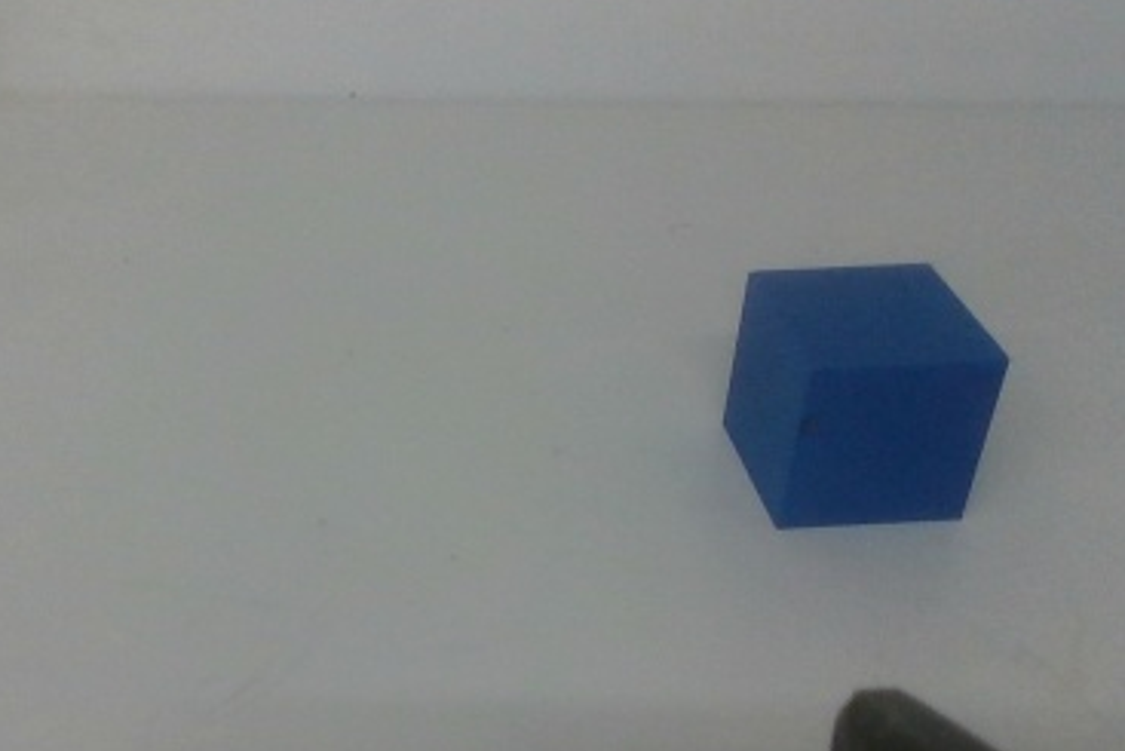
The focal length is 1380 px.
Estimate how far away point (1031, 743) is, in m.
0.30
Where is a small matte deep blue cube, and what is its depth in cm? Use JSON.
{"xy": [872, 363], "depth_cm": 33.8}
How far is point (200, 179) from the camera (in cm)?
55.8
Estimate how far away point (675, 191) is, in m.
0.54
